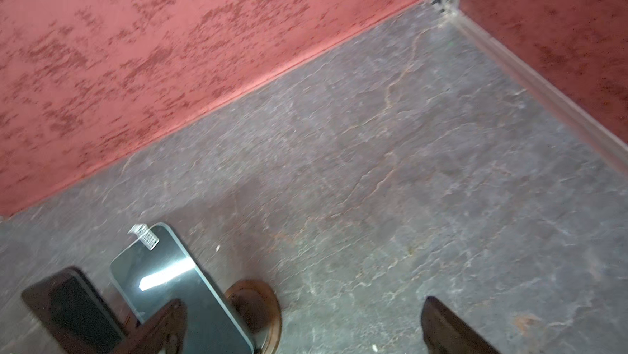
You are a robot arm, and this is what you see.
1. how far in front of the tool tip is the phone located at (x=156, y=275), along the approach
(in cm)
10.0
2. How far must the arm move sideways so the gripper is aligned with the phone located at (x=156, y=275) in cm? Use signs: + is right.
-13.0
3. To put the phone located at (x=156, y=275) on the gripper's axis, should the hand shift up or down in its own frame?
down
